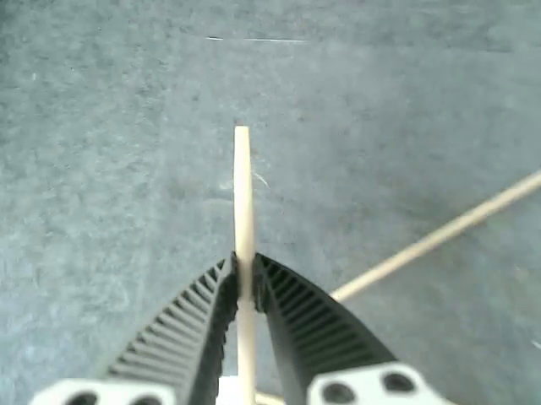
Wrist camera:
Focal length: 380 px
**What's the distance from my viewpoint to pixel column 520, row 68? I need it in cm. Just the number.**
27.6

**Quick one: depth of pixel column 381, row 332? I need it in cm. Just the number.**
25.6

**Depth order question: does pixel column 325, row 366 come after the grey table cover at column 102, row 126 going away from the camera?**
No

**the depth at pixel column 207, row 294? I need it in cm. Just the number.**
10.6

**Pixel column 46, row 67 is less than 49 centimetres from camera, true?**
Yes

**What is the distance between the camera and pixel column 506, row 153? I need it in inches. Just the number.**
10.8

